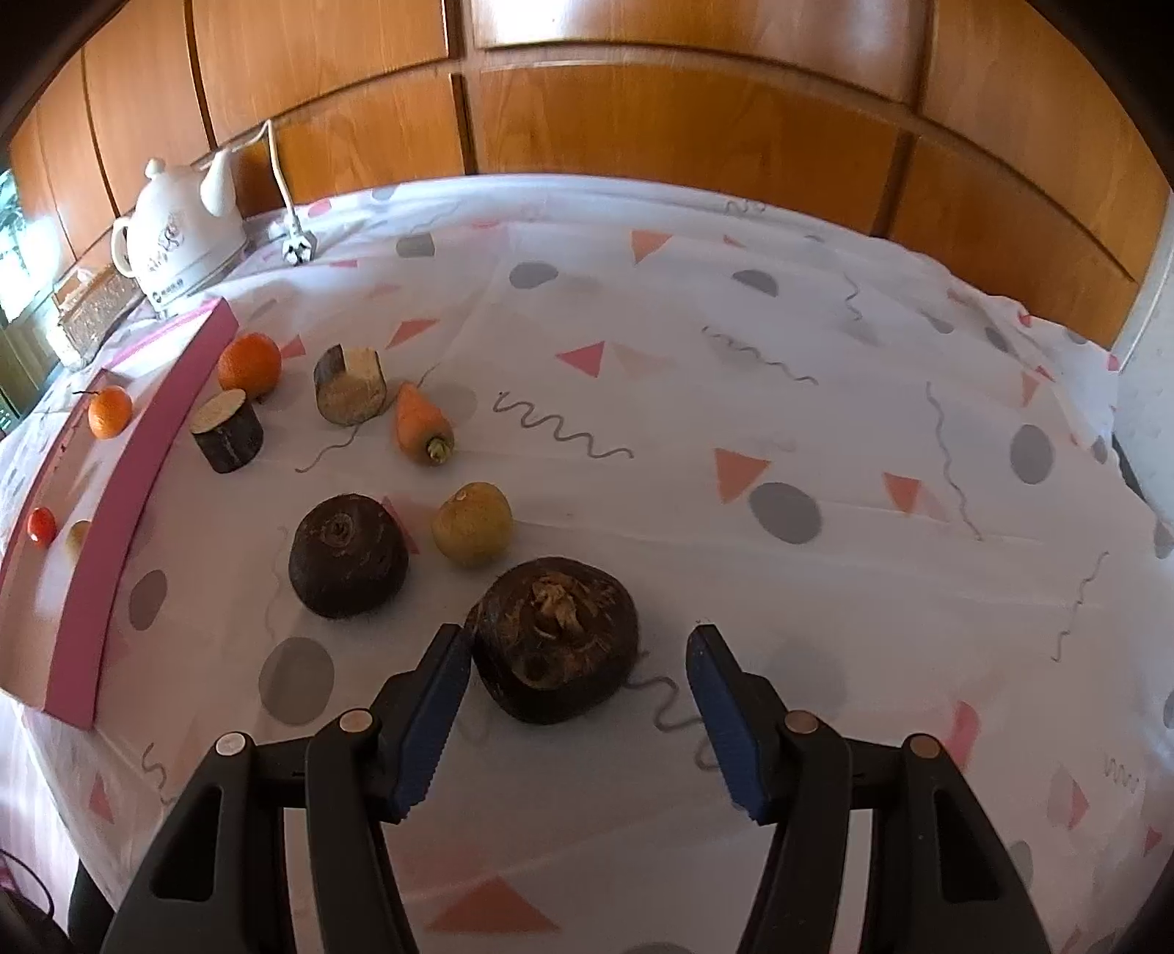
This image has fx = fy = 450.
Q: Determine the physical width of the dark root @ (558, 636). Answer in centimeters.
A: 4.6 centimeters
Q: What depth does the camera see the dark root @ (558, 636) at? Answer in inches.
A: 4.3 inches
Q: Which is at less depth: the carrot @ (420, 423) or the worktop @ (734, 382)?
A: the carrot
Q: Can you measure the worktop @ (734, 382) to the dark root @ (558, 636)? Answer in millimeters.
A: 150 millimeters
